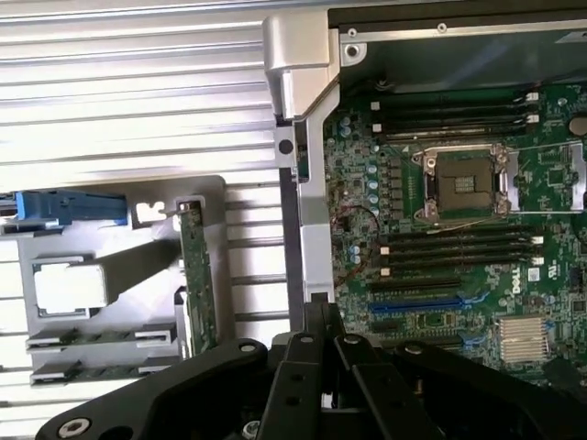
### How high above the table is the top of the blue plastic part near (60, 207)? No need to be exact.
17 cm

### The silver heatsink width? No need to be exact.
5 cm

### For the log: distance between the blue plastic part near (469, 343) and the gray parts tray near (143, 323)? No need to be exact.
33 cm

